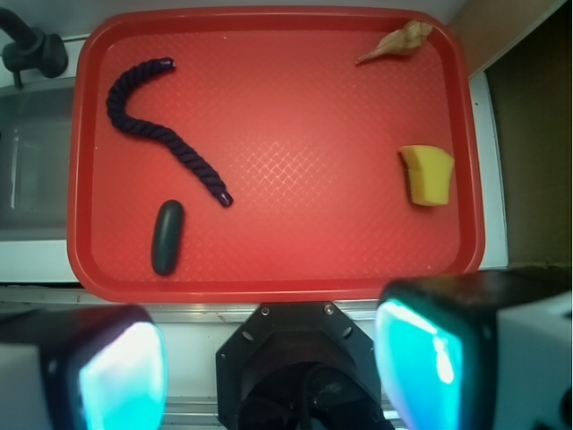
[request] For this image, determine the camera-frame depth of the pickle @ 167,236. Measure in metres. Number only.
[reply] 0.295
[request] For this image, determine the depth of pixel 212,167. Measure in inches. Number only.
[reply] 12.4
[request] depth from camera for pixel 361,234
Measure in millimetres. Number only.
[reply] 315
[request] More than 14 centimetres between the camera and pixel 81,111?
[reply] Yes.
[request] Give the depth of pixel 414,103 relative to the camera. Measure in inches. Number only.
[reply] 12.9
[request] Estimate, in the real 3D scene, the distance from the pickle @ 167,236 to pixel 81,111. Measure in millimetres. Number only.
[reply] 167
